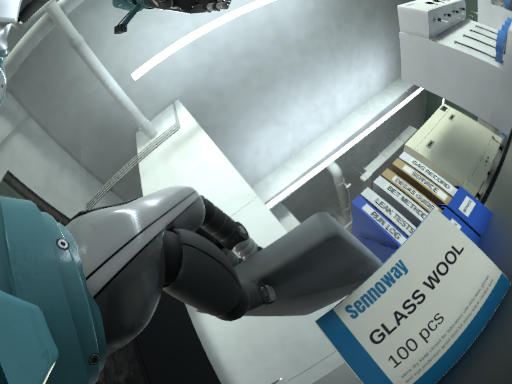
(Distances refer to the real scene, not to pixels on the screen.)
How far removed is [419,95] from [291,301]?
8.53m

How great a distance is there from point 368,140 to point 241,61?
4330mm

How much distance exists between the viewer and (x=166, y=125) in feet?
7.73

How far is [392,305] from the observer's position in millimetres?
146

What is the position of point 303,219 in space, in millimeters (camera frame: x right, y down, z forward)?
(1335, 773, 6185)

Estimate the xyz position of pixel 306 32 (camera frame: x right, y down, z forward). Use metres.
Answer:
(0.819, -2.587, 2.944)

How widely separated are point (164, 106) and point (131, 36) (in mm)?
1071

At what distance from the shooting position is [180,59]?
242.6cm

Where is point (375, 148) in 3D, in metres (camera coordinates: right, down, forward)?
(3.595, -1.308, 6.019)

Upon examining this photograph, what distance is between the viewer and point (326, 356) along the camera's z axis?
0.67m

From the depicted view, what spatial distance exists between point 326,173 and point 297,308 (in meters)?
5.50

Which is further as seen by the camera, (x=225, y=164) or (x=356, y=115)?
(x=356, y=115)

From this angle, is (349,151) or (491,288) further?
(349,151)

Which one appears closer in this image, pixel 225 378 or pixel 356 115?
pixel 225 378

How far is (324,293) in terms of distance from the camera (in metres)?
0.23

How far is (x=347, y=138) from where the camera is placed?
13.848 ft

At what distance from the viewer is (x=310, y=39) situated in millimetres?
3055

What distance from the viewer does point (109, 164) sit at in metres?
2.73

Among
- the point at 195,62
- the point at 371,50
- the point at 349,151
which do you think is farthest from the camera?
the point at 349,151

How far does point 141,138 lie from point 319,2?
3473 millimetres

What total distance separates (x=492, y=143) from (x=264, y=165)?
11.970 ft

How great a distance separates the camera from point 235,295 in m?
0.10

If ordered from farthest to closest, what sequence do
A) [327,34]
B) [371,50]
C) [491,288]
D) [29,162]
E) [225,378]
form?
[371,50] > [327,34] > [29,162] > [225,378] > [491,288]
